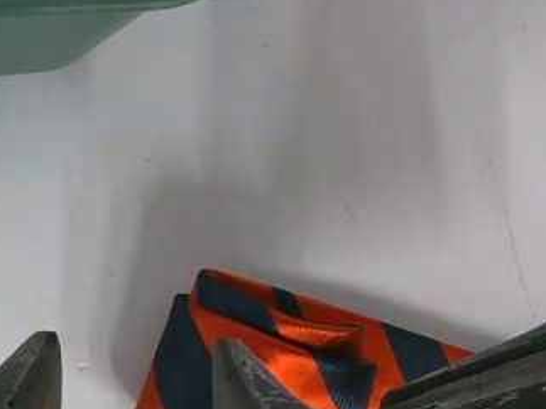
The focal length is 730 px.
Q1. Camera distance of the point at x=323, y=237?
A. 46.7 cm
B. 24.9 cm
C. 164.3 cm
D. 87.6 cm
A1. B

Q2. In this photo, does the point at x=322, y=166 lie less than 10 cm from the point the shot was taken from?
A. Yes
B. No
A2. B

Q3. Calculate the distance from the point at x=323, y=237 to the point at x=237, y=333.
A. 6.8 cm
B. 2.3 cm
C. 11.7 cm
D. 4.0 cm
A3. A

